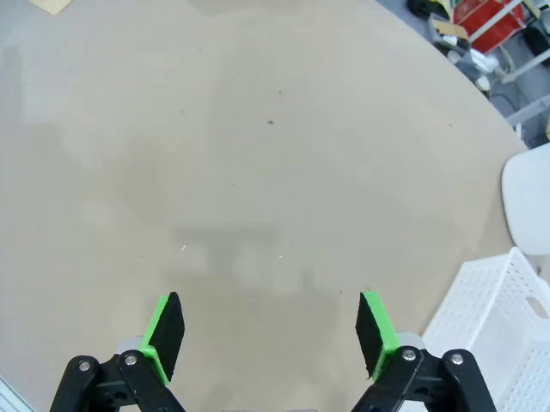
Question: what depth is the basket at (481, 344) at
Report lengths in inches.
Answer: 10.9 inches.

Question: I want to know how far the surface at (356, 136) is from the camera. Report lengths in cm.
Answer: 27.9 centimeters.

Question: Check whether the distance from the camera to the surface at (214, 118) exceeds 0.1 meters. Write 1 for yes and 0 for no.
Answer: 1

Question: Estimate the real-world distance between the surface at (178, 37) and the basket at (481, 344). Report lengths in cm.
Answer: 46.0 centimeters.

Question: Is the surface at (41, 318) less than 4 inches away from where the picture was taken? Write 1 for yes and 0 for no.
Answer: 0

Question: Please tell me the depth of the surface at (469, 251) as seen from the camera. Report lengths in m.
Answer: 0.288 meters.

